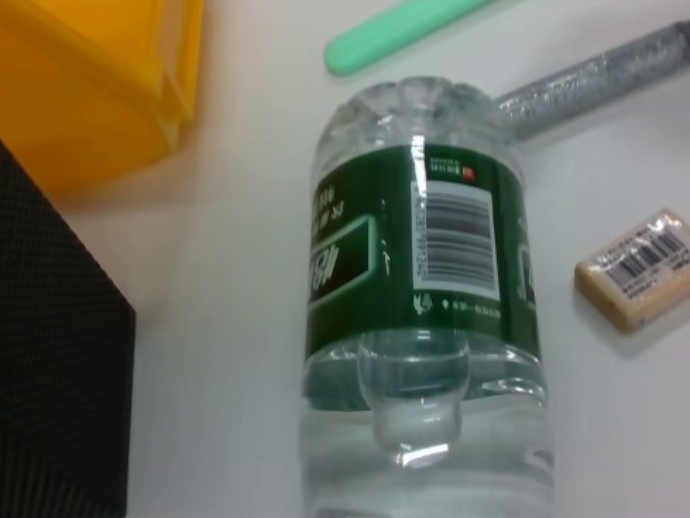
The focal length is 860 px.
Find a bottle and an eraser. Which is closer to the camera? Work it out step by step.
Bottle: pixel (428, 443), depth: about 18.9 cm
Eraser: pixel (635, 280), depth: about 24.1 cm
Comparison: 18.9 < 24.1
Closer: bottle
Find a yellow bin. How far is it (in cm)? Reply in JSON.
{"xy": [58, 26], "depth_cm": 24.9}
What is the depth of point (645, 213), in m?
0.27
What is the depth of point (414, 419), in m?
0.19
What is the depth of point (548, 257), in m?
0.27
